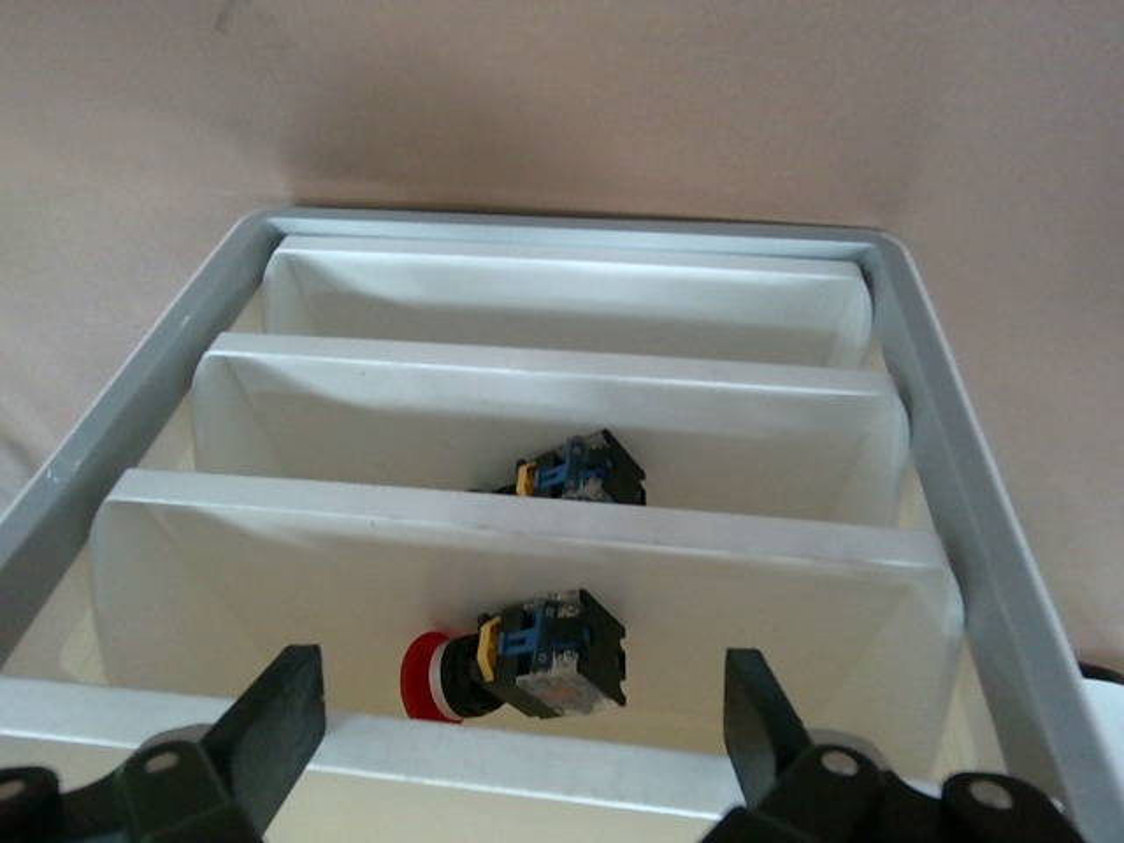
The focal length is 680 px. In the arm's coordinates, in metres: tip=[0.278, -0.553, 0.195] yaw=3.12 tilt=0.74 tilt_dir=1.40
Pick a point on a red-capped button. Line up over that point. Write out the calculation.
Red-capped button: at (508, 654)
Going straight down, the gripper lands at: (524, 686)
Offset right in the picture ≈ -0.016 m
Offset up in the picture ≈ -0.059 m (measured parallel to the ground, though from here the point appears above the landing spot)
Picture right, in the arm's axes = (cos(yaw), sin(yaw)) = (cos(3.12), sin(3.12)) = (-1.000, 0.022)
Picture up, in the arm's axes = (-sin(yaw), cos(yaw)) = (-0.022, -1.000)
Move = offset right · picture right + offset up · picture up = -0.016 · (-1.000, 0.022) + (-0.059) · (-0.022, -1.000) = (0.017, 0.059) m
Target = tip + move = (0.278, -0.553) + (0.017, 0.059) = (0.295, -0.494) m
Length of the move = √(0.017² + 0.059²) = 0.061 m
Lined up already (within 0.02 m)? 0.061 ≥ 0.02, so no
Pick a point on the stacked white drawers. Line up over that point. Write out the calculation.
Stacked white drawers: at (525, 527)
Going straight down, the gripper lands at: (524, 686)
Offset right in the picture ≈ -0.009 m
Offset up in the picture ≈ -0.004 m
Picture right, in the arm's axes = (cos(yaw), sin(yaw)) = (cos(3.12), sin(3.12)) = (-1.000, 0.022)
Picture up, in the arm's axes = (-sin(yaw), cos(yaw)) = (-0.022, -1.000)
Move = offset right · picture right + offset up · picture up = -0.009 · (-1.000, 0.022) + (-0.004) · (-0.022, -1.000) = (0.009, 0.004) m
Target = tip + move = (0.278, -0.553) + (0.009, 0.004) = (0.287, -0.549) m
Length of the move = √(0.009² + 0.004²) = 0.010 m
Lined up already (within 0.02 m)? 0.010 < 0.02, so yes
